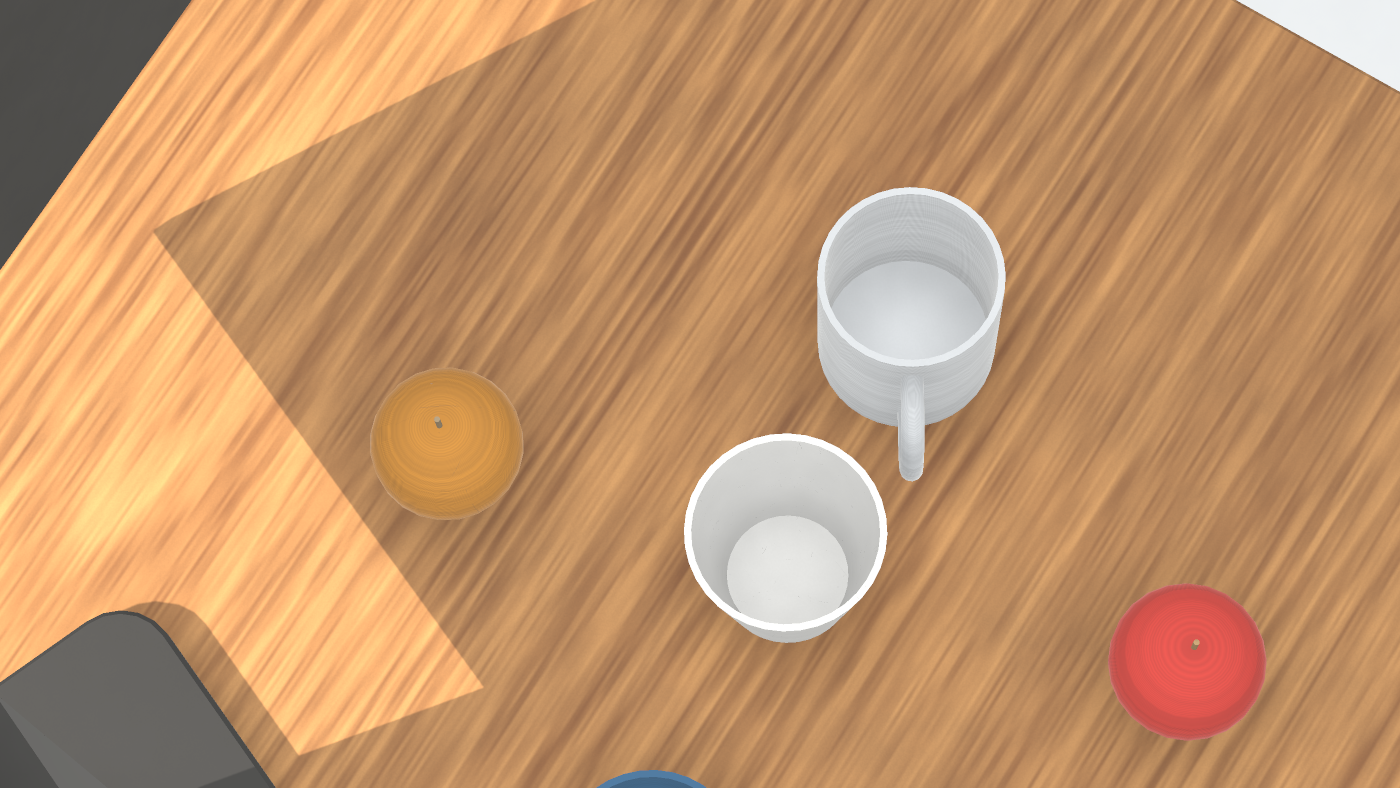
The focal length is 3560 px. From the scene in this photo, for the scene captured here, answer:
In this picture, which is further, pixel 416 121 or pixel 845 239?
pixel 416 121

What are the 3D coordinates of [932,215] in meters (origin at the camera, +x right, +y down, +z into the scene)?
(0.100, -0.077, 1.525)

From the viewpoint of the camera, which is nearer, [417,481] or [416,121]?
[417,481]

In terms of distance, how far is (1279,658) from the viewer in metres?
1.541

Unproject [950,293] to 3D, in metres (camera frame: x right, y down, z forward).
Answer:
(0.112, -0.045, 1.587)

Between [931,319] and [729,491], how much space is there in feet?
0.450

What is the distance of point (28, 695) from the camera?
1546 mm

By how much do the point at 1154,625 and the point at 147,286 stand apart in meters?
0.477

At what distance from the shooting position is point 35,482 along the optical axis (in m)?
1.582

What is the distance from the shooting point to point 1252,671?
1.489 m

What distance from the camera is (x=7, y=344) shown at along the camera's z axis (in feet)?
5.248

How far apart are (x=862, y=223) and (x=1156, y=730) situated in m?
0.249

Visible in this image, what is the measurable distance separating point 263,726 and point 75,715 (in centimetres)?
8.1

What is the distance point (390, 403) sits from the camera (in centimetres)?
153.3

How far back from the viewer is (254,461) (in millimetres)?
1581

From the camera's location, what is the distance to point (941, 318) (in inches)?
62.35

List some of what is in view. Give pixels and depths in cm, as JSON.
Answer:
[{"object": "mug", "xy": [910, 307], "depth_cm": 158.6}]
